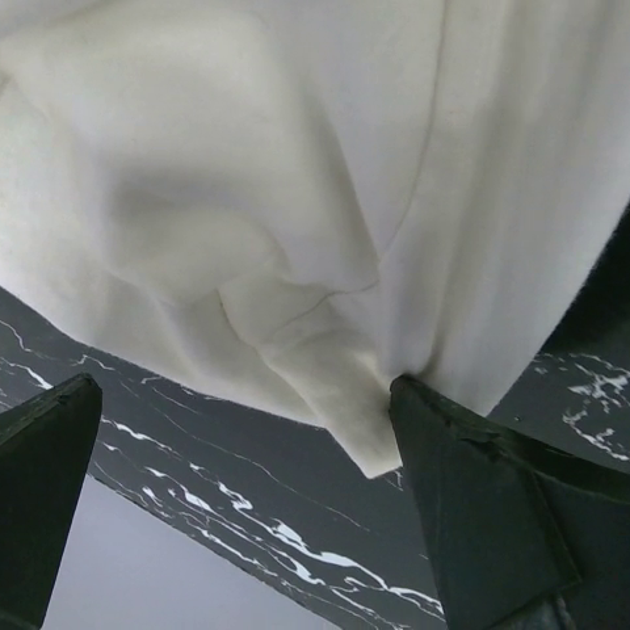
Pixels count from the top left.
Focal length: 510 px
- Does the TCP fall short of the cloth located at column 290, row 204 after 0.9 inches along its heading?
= No
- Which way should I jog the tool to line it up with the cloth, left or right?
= right
